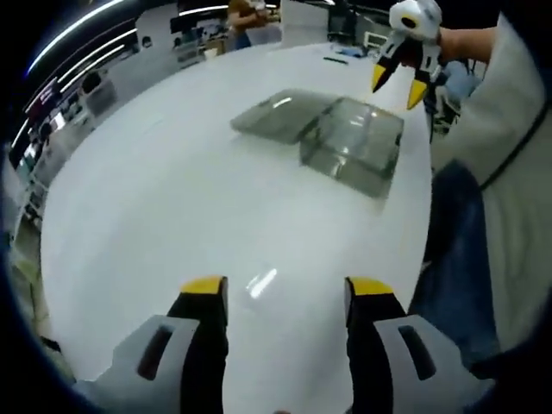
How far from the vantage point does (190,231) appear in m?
0.188

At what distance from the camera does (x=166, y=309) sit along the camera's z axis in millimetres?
136

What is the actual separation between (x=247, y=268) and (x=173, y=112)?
438 millimetres

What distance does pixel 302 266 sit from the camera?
166mm

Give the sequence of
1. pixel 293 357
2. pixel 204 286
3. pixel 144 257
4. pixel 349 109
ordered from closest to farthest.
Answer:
pixel 204 286 → pixel 293 357 → pixel 144 257 → pixel 349 109

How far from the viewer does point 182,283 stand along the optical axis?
15.5cm

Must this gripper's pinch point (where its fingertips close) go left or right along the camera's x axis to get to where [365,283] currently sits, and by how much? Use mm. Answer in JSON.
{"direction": "right", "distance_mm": 50}

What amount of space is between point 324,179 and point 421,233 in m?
0.144

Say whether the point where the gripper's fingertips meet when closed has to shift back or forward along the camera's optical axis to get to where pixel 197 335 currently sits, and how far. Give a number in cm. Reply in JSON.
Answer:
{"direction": "back", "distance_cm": 7.2}

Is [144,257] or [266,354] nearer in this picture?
[266,354]

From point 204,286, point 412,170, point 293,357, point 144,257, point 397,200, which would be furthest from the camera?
point 412,170

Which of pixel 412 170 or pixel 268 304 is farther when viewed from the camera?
pixel 412 170

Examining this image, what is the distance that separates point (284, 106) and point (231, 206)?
0.720 ft

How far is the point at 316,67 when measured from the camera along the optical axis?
1.749 ft

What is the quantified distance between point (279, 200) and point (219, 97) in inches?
14.05

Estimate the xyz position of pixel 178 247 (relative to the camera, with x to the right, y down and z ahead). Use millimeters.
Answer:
(-119, 53, 177)

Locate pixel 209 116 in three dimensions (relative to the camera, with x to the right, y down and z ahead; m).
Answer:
(-0.158, -0.180, 0.334)

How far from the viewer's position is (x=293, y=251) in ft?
0.575

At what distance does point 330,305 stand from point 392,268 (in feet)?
0.249

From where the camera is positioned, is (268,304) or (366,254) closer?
(268,304)

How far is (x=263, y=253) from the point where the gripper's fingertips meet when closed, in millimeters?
53

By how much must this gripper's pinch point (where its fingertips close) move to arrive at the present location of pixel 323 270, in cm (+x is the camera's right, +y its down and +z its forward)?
(4.0, 1.5, 3.9)

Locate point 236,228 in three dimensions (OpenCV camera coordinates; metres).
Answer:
(-0.050, 0.029, 0.191)

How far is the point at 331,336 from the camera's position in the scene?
0.413 ft

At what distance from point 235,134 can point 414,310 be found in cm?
43.6

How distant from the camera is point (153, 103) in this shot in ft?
1.472

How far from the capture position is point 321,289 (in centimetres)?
15.3
